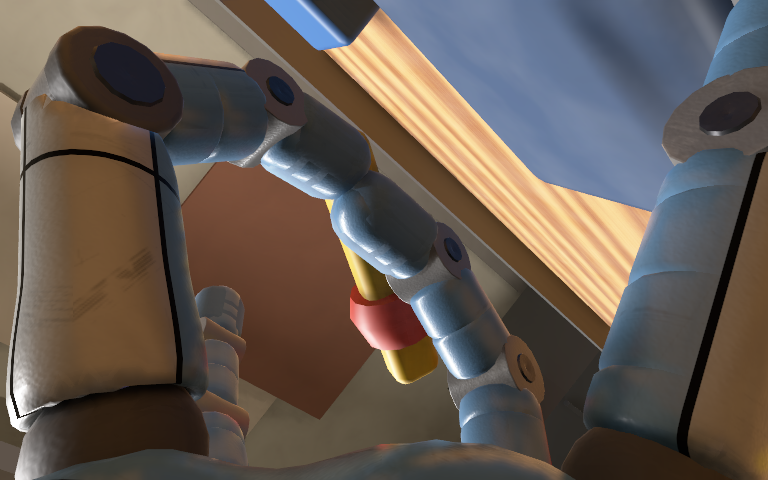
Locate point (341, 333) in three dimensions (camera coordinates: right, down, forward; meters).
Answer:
(-0.303, 0.666, 3.722)

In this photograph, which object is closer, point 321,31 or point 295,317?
point 321,31

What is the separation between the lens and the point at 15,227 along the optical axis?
2.88m

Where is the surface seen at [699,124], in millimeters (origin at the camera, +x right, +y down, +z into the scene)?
(36, -13, 60)

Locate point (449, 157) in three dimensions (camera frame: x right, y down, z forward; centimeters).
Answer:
(8.2, -10.4, 65.8)

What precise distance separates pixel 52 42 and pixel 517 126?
10.784 feet

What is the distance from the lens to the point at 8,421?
10.498 feet

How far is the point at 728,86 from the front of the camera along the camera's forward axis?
61 millimetres

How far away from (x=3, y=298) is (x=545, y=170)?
11.612ft

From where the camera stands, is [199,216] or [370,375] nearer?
[199,216]

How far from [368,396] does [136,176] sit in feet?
14.03

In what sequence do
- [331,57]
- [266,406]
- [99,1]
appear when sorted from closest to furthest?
[331,57] < [99,1] < [266,406]

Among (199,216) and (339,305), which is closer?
(199,216)

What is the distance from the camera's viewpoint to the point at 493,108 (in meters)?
0.19

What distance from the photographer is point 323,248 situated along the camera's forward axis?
11.450ft

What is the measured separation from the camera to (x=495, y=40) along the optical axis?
0.15m

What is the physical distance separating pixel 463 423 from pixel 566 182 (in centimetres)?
13.4

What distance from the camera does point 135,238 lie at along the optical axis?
0.172 feet

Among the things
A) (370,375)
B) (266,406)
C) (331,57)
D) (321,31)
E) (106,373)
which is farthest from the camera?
(370,375)

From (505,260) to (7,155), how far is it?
297.4 cm

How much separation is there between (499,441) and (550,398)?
3.48 meters

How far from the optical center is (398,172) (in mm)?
3659

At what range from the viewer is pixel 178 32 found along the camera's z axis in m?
2.96
